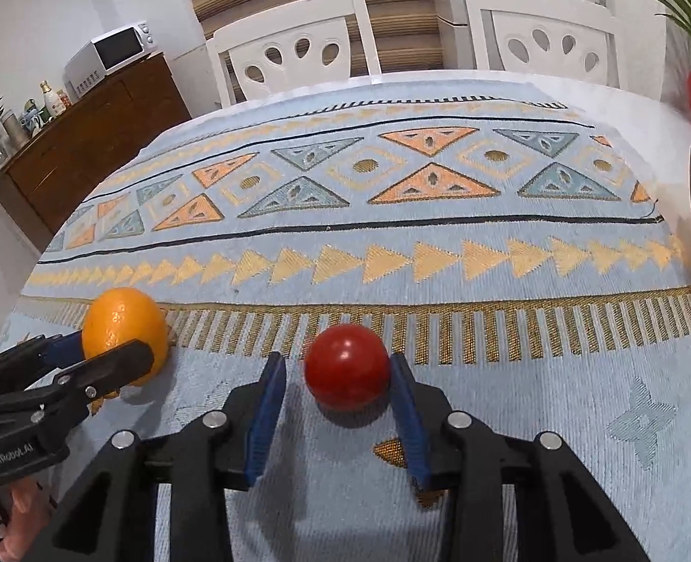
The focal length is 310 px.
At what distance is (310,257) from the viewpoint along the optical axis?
0.601 ft

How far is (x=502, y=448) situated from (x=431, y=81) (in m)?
0.44

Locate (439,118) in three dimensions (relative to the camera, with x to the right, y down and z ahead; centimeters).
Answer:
(8.6, -14.6, 24.9)

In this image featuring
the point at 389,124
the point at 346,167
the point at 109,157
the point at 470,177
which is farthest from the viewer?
the point at 109,157

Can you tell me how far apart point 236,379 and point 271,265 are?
7.3cm

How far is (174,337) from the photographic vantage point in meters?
0.17

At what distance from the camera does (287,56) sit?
21.32 inches

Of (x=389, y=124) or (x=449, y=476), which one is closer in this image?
(x=449, y=476)

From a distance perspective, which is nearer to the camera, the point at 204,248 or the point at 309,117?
the point at 204,248

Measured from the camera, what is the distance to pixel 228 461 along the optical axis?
2.51 inches

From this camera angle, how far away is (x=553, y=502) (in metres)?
0.04

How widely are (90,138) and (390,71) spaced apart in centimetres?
152.6

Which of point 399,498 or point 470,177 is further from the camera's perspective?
point 470,177

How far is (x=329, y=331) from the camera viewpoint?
118 mm

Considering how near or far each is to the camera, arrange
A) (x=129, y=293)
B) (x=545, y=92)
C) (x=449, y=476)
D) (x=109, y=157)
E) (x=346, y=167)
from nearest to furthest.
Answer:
(x=449, y=476), (x=129, y=293), (x=346, y=167), (x=545, y=92), (x=109, y=157)

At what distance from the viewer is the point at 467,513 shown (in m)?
0.05

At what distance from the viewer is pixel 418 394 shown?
94 mm

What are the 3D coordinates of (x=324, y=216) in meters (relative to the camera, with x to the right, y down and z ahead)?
(-0.014, -0.042, 0.203)

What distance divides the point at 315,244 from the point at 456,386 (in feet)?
0.38

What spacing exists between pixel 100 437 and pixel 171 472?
0.441 ft

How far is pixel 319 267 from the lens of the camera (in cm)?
17.7

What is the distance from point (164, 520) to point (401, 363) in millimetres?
135

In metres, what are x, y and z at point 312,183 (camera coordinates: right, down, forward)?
(-0.025, -0.074, 0.229)
